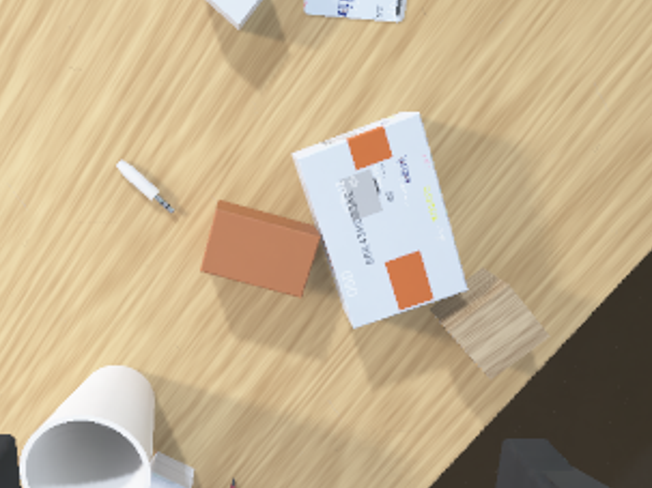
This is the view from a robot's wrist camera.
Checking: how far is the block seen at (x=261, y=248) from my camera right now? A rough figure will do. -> The camera is 13 inches from the block seen at (x=261, y=248).
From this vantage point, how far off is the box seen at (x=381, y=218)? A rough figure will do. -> It's about 14 inches away.
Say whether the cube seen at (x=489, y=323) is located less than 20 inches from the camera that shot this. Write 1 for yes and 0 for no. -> 1
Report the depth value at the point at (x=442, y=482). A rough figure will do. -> The camera is 38 inches from the point at (x=442, y=482).
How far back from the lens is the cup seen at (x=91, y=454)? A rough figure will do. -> About 14 inches.
